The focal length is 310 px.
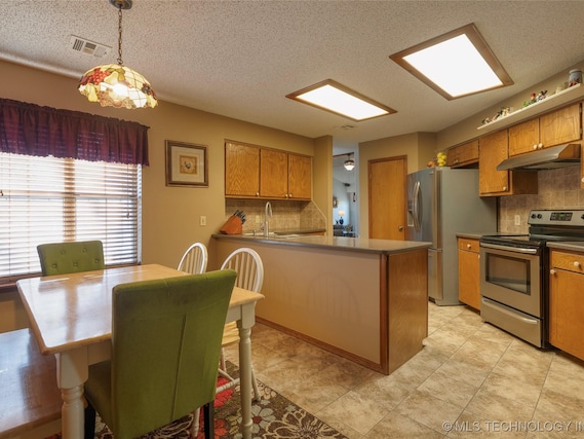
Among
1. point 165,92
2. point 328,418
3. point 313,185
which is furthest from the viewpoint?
point 313,185

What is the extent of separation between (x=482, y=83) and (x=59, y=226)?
4.04 m

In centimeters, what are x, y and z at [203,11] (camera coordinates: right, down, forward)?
(-53, -125, 188)

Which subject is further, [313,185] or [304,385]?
[313,185]

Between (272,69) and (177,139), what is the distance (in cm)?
143

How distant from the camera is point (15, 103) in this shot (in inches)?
97.7

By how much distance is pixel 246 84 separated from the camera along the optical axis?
293 cm

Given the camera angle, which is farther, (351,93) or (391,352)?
(351,93)

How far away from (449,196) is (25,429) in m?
3.91

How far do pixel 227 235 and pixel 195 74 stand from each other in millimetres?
1676

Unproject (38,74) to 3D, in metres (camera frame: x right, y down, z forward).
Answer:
(-2.09, -1.19, 2.62)

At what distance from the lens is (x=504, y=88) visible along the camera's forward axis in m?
2.92

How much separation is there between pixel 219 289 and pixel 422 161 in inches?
164

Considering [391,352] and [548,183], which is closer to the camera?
[391,352]

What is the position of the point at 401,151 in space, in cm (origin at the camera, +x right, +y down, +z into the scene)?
(170, -105, 473)

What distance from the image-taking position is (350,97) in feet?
10.4

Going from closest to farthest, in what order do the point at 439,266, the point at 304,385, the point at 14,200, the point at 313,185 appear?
the point at 304,385 → the point at 14,200 → the point at 439,266 → the point at 313,185

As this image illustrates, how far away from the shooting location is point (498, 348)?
2512 mm

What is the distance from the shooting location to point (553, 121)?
2.58 m

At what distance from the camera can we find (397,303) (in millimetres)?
2214

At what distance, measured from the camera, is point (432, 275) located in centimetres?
376

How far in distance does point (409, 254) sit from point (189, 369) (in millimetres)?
1722

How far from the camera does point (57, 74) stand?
271 centimetres
